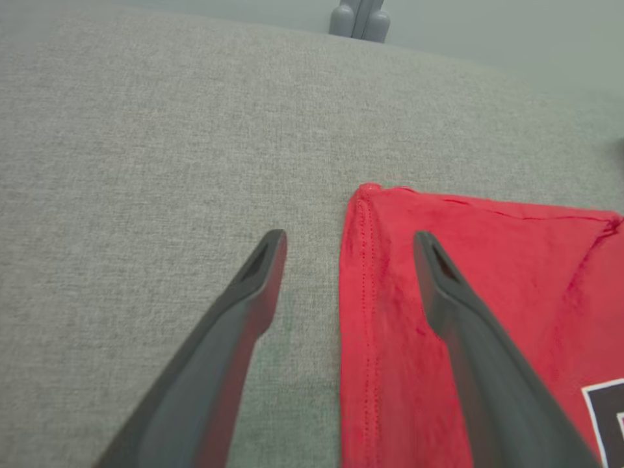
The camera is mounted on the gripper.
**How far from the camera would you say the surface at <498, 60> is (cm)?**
Around 60.1 cm

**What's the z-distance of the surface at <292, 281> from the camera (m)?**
Around 0.162 m

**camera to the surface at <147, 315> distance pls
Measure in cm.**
Around 14.8 cm

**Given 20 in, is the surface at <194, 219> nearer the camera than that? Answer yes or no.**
Yes

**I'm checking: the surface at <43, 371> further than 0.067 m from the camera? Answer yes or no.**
Yes

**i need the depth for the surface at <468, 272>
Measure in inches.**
Around 6.9 in

